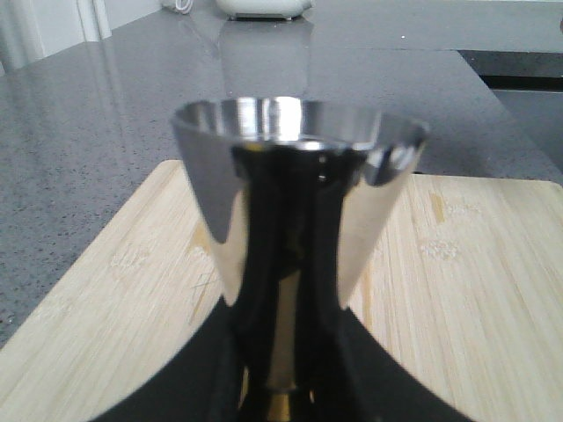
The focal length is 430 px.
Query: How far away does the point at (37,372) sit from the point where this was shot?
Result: about 0.167 m
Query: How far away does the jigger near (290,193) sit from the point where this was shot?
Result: about 0.060 m
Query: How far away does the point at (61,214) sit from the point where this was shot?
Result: about 0.293 m
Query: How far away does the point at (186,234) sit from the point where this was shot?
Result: about 0.242 m
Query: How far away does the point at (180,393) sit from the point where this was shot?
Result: about 0.067 m
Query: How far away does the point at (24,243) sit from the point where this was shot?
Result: about 0.267 m
